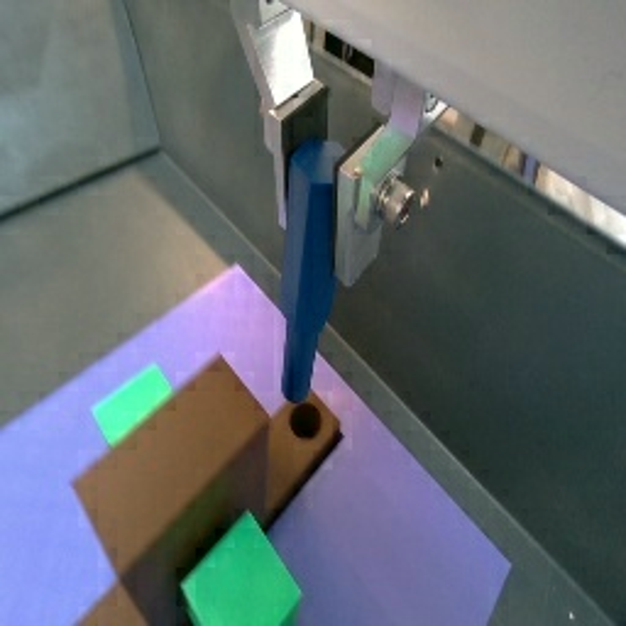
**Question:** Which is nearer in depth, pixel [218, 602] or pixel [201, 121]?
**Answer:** The closer one is pixel [218, 602].

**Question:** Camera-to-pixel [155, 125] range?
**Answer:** Around 46.1 cm.

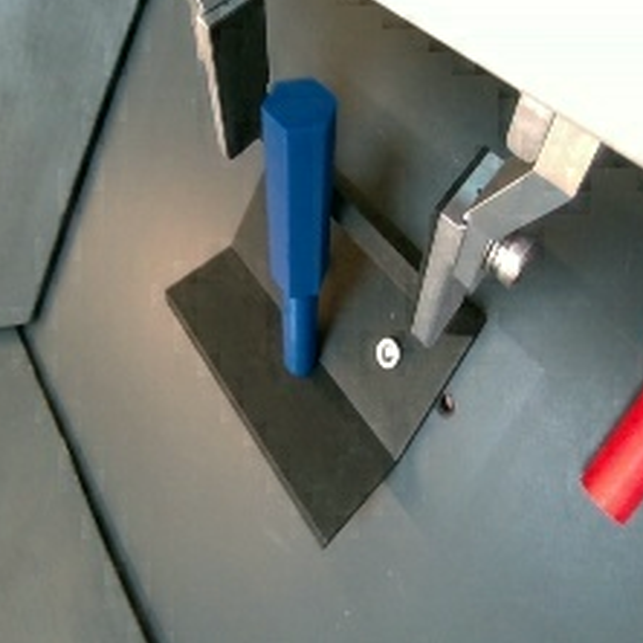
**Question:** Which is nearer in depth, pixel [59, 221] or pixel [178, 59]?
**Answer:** The closer one is pixel [178, 59].

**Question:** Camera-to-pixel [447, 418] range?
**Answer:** Around 18.7 cm.

